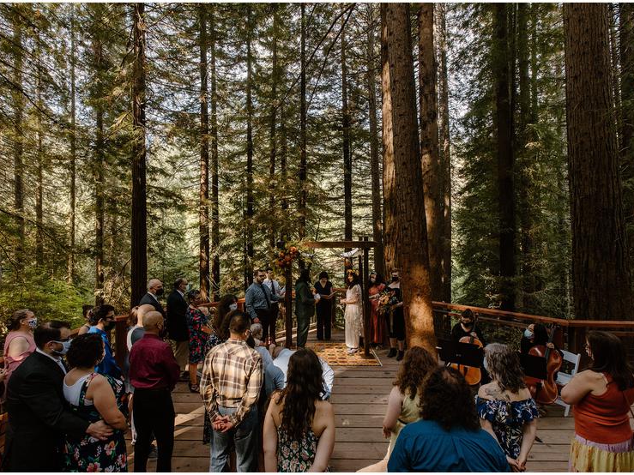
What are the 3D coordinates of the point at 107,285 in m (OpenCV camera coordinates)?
(-6.60, 1.52, 11.13)

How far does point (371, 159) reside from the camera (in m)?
17.5

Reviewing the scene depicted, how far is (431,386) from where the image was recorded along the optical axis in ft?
6.43

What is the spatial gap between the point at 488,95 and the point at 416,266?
10.8 metres

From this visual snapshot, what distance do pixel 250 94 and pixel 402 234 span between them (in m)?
13.6

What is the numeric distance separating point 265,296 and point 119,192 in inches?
315

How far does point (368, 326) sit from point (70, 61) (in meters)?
10.3

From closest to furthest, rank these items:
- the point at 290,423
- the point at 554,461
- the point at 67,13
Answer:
the point at 290,423
the point at 554,461
the point at 67,13

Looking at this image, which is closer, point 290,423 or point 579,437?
point 290,423

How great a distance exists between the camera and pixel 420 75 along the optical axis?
31.6 feet

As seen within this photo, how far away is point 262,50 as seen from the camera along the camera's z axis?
55.9 ft

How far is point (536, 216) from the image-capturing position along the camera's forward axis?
1258 cm

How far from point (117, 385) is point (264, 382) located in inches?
48.6

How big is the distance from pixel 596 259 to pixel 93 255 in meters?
10.9

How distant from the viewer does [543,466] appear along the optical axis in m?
3.91

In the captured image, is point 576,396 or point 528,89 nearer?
point 576,396

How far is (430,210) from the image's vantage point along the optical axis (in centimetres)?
1000

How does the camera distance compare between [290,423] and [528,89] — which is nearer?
[290,423]

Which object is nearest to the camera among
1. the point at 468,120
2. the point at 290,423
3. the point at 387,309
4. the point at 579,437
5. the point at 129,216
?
the point at 290,423

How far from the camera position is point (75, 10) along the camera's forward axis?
26.6 ft

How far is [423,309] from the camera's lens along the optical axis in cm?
477

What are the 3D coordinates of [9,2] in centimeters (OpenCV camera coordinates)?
(-588, -450, 672)

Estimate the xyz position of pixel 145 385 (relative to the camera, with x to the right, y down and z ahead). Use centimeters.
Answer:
(-158, 136, 327)
